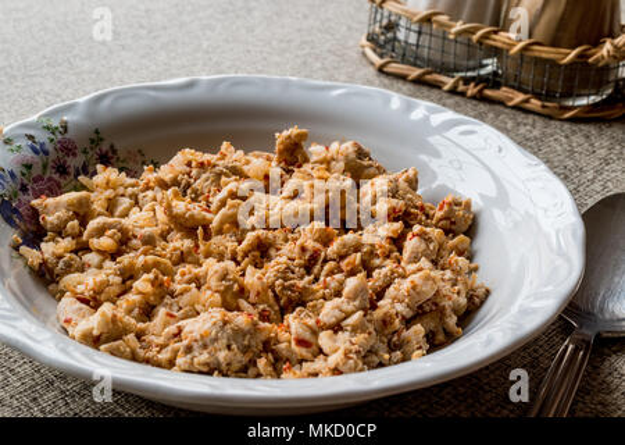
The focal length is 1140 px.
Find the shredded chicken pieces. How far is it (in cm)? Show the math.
Location: (257, 273)
Endpoints: (20, 252), (474, 273)
Span in the image = √((474 − 20)² + (273 − 252)²) = 454 px
Real span ≈ 16.5 cm
Distance from the camera = focal length × real span ÷ span in the image = 1140 × 16.5 ÷ 454 = 41.4 cm
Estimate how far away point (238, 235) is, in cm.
43.1
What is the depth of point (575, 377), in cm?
39.5
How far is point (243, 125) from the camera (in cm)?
51.1
